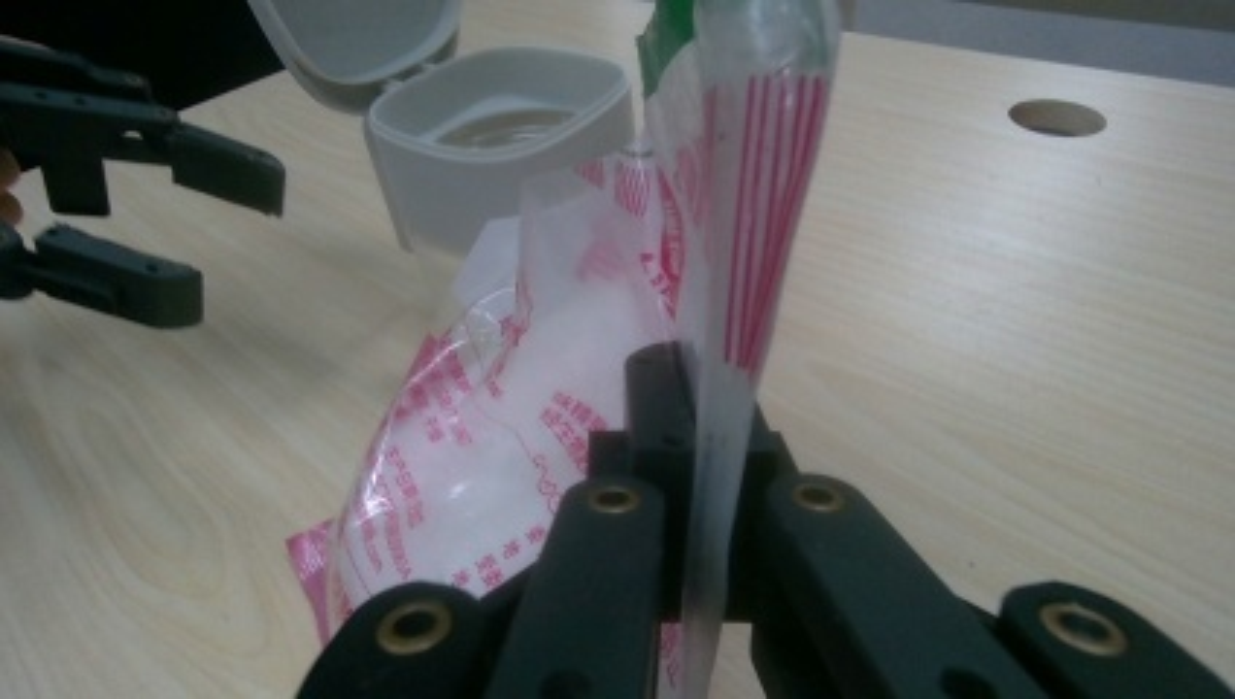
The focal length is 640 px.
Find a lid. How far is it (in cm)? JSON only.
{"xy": [353, 45], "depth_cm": 20.8}
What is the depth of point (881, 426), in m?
0.223
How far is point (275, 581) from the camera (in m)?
0.201
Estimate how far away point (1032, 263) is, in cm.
27.8
